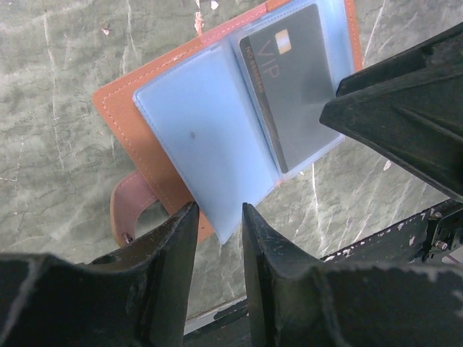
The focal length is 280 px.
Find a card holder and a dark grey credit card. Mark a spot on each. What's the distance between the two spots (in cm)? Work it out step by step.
Card holder: at (200, 108), depth ~ 14.0 cm
Dark grey credit card: at (285, 58), depth ~ 15.6 cm
Gap in the image plane ~ 5.6 cm
Depth gap = 15.6 - 14.0 = 1.6 cm
Straight-line distance = sqrt(gap in the image plane**2 + depth gap**2) = sqrt(5.6**2 + 1.6**2) = 5.8 cm
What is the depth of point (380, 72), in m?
0.163
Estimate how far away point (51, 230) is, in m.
0.138
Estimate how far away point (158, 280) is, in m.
0.065
